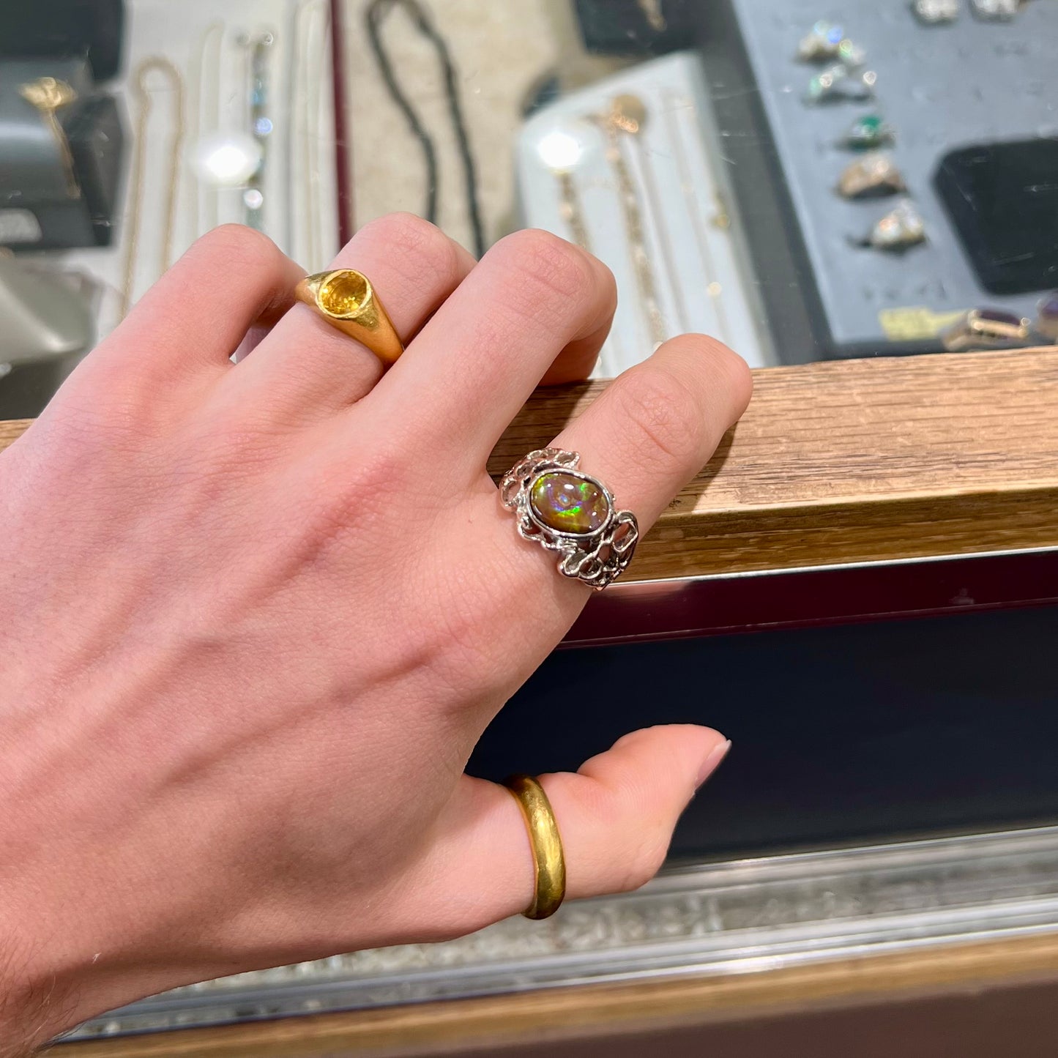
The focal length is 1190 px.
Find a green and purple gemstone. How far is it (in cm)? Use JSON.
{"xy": [568, 503], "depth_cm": 16.1}
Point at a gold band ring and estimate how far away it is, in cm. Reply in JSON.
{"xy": [541, 846], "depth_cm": 17.9}
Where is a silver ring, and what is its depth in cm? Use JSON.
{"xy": [570, 516], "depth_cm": 16.0}
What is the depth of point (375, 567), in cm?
16.8
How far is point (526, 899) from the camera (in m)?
0.182
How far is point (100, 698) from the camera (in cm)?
16.9
